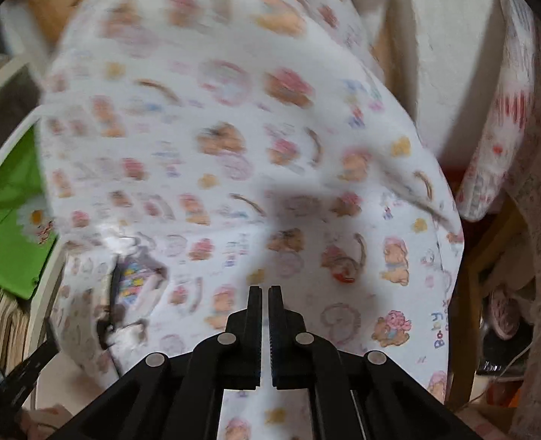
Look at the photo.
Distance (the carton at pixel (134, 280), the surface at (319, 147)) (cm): 23.5
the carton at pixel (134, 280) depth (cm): 22.4
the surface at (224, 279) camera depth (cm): 21.5
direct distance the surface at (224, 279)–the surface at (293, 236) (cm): 7.9
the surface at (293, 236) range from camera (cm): 21.8
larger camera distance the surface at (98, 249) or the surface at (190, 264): surface at (98, 249)
